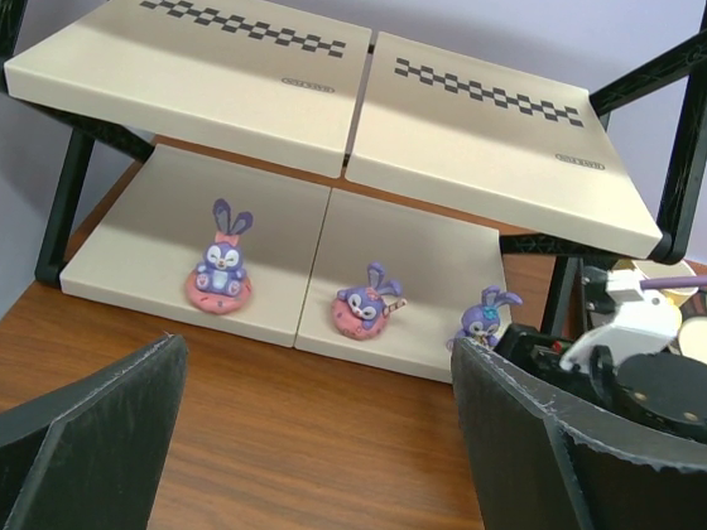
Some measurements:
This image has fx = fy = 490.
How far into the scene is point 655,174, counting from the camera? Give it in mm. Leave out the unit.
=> 686
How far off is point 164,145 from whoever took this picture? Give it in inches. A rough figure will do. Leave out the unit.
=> 25
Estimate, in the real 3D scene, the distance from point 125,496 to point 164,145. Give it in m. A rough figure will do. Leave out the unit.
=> 0.59
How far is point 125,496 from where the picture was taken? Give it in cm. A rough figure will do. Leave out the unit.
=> 11
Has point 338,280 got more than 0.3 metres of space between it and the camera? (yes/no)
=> yes
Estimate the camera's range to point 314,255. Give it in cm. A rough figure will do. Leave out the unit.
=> 55
